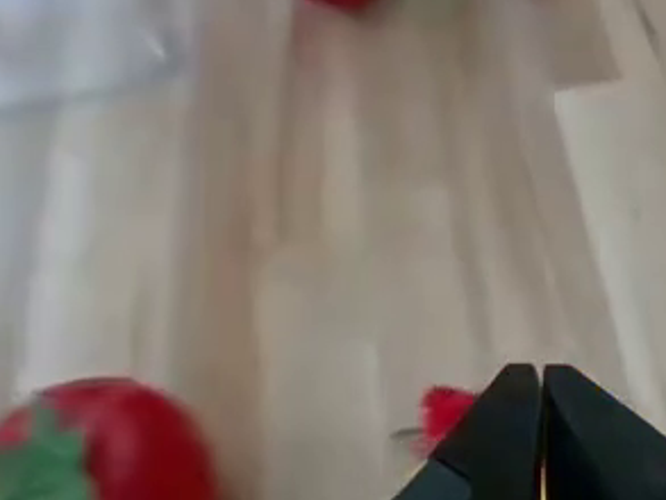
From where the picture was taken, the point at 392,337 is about 0.27 metres away.
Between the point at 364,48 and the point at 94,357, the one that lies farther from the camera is the point at 364,48.
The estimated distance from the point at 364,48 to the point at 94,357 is 0.17 metres.
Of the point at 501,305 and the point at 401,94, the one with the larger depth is the point at 401,94.
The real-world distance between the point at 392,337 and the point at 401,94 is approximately 0.12 metres.
